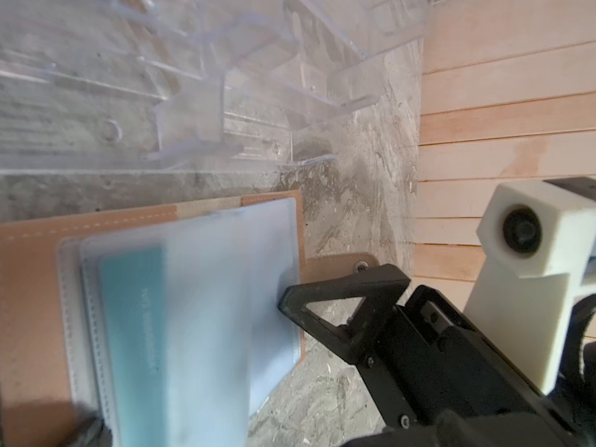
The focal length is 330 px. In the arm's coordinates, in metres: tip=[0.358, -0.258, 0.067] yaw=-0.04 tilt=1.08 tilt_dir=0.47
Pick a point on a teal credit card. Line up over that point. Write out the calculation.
Teal credit card: pixel (134, 336)
Where the gripper would land: (166, 390)
Offset right in the image ≈ -0.014 m
Offset up in the image ≈ 0.021 m
Image right, in the arm's axes = (cos(yaw), sin(yaw)) = (cos(-0.04), sin(-0.04)) = (0.999, -0.040)
Image up, in the arm's axes = (-sin(yaw), cos(yaw)) = (0.040, 0.999)
Move = offset right × image right + offset up × image up = -0.014 × (0.999, -0.040) + 0.021 × (0.040, 0.999) = (-0.013, 0.022) m
New position = tip + move = (0.358, -0.258) + (-0.013, 0.022) = (0.345, -0.236) m
Distance to move = √((-0.013)² + 0.022²) = 0.026 m
Already lined up (within 0.02 m)? 0.026 ≥ 0.02, so no
